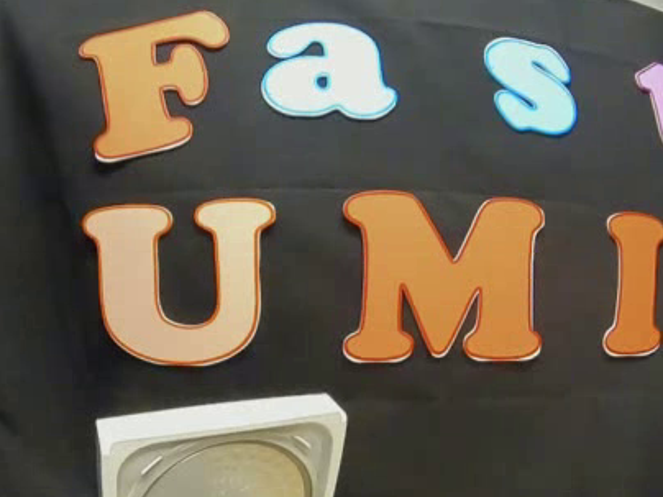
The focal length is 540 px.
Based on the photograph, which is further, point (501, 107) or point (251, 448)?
point (501, 107)

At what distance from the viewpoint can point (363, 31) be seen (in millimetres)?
927

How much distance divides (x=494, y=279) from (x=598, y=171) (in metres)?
0.347

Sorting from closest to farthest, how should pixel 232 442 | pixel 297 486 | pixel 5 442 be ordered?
pixel 232 442
pixel 297 486
pixel 5 442

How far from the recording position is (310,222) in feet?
2.857

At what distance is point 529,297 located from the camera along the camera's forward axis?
881mm

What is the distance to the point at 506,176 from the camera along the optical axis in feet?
2.974

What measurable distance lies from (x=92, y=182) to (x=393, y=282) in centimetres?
55.7

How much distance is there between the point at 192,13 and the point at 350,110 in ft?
1.220

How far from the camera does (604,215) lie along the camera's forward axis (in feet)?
3.002

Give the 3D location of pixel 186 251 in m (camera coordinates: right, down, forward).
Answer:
(-0.241, 0.004, 0.855)

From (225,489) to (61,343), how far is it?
0.600 metres

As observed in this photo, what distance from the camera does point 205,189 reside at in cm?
86.9

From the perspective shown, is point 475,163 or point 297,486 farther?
point 475,163

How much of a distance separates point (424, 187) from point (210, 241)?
378 mm

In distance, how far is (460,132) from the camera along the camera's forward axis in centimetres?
91.1

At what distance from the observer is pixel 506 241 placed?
2.908ft

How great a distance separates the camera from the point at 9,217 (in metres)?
0.847

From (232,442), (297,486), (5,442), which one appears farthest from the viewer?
(5,442)

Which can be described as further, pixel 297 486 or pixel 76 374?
pixel 76 374

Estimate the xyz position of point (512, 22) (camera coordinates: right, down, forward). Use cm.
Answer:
(40.9, -54.1, 95.5)

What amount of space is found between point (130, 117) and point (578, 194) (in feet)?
2.715

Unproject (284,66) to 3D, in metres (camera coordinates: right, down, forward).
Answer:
(-0.062, -0.378, 0.908)
